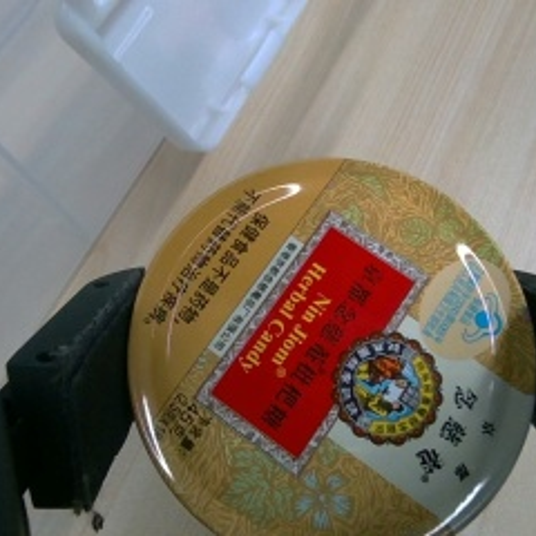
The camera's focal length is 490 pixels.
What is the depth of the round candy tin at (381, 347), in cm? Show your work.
Physical size ≈ 6.5 cm
Opposite edges: (130, 347), (532, 347)
Size in pixels = 532 - 130 = 402 px
Distance = focal length · physical size / size in pixels = 490 · 6.5 / 402 = 7.9 cm
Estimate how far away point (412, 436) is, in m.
0.074
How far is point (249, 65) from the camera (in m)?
0.140
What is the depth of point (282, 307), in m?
0.078
